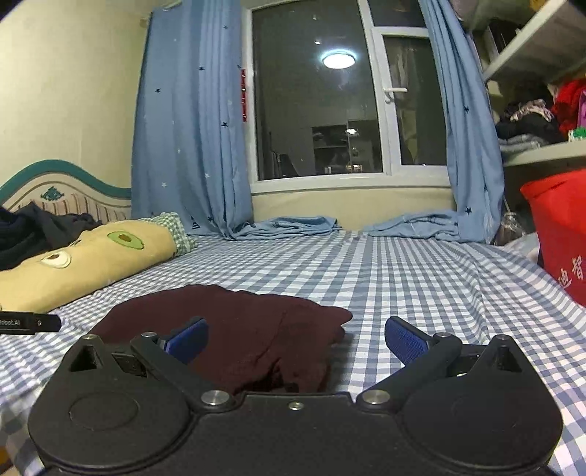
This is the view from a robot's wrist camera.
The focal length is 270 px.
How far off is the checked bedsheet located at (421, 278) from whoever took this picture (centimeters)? 60.7 centimetres.
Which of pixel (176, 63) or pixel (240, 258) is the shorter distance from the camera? Pixel (240, 258).
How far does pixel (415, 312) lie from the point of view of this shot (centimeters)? 44.2 centimetres.
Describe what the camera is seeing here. A two-fingered gripper with blue pads faces a bed with a crumpled dark brown cloth on it, with a curtained window behind and shelves on the right.
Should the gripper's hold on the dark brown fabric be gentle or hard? Gentle
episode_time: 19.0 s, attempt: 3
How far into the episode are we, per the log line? 19.0 s
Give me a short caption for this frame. Brown garment on a bed
